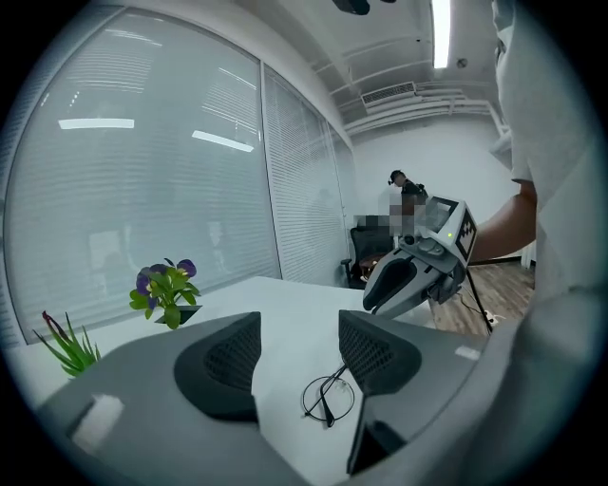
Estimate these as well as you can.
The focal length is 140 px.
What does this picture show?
It shows a gripper's view of a white table with glasses and plants in an office-like room, with people nearby.
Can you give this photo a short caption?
Gripper reaching over eyeglasses
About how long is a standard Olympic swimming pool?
50 metres
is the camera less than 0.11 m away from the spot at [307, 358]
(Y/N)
N
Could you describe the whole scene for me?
A fisheye view looks past two dark gripper jaws at a white table with a pair of glasses, a purple-flowered plant and a spiky green plant. A second gripper device is on the right, near someone's arm and pale clothing. Behind are glass panels with blinds, an office chair and a person in dark clothes wearing a cap.
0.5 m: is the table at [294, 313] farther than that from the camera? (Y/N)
N
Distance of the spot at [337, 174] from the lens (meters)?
roughly 1.593 m
